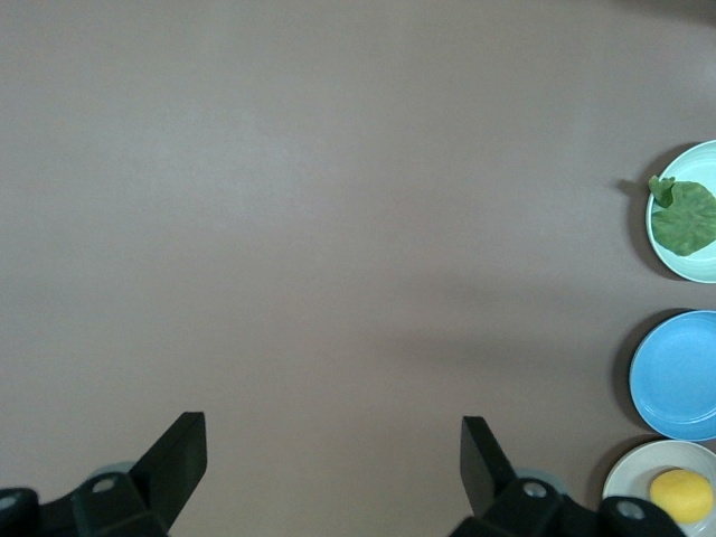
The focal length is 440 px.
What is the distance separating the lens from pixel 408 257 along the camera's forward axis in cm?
62.6

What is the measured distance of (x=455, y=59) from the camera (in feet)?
1.950

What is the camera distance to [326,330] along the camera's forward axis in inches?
25.08

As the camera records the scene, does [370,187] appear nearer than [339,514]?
Yes

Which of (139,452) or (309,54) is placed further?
(139,452)

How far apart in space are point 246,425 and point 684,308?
676 millimetres

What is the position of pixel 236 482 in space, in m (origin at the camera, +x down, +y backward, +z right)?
(0.323, -0.664, -0.192)

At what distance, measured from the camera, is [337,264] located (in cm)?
62.6

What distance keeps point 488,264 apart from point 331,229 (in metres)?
0.231

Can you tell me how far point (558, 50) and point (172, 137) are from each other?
0.549 metres

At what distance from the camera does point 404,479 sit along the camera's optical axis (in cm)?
66.5

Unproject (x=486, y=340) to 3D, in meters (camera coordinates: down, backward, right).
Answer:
(0.099, -0.640, 0.184)

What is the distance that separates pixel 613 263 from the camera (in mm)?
628

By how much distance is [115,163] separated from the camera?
1.992ft

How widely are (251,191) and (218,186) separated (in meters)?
0.046

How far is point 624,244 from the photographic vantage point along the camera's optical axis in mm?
625

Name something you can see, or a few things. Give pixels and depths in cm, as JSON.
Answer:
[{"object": "lemon", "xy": [680, 493], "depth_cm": 62.7}, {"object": "lettuce", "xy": [685, 215], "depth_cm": 60.5}]

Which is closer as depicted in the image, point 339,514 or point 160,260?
point 160,260
